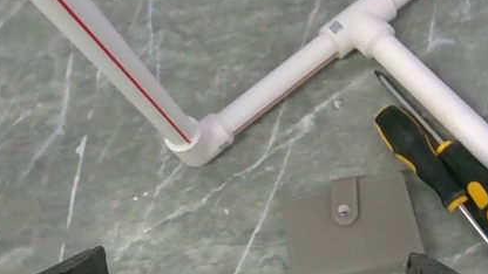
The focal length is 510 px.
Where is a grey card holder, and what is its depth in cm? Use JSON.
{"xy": [352, 230], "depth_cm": 41.3}
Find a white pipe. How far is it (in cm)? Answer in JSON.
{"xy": [75, 9], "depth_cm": 28.0}
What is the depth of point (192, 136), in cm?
43.2
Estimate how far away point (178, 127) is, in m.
0.410
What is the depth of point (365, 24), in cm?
45.0
